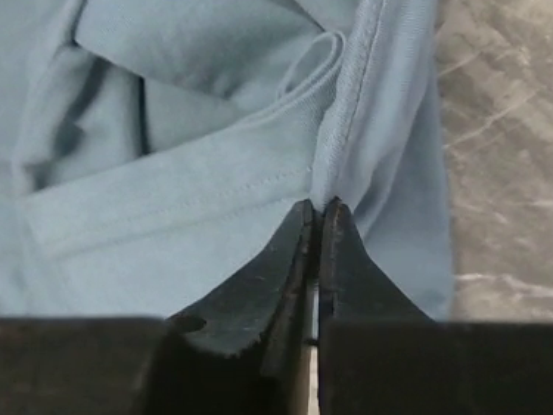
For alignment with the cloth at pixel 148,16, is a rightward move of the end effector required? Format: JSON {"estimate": false}
